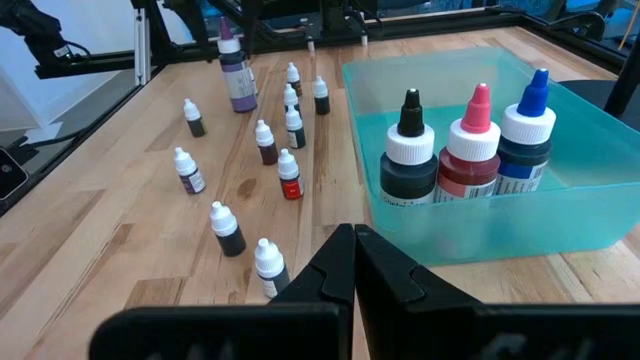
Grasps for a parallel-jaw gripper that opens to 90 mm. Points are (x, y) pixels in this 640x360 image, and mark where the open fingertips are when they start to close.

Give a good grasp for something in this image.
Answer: [[245, 289], [302, 266]]

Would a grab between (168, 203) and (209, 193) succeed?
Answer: No

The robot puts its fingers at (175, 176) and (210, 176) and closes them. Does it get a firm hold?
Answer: Yes

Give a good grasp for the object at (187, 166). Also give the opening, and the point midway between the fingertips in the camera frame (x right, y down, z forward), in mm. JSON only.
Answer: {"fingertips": [[172, 185], [211, 170]], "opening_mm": 38, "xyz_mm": [-129, -4, 316]}

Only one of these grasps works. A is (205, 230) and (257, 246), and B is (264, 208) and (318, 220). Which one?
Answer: A

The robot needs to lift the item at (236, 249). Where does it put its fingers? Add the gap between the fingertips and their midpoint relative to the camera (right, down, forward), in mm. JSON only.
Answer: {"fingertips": [[205, 249], [254, 227]], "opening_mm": 39, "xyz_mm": [-72, 42, 247]}

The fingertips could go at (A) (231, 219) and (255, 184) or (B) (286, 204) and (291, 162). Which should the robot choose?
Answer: B

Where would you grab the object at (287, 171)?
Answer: [[268, 187], [312, 177]]

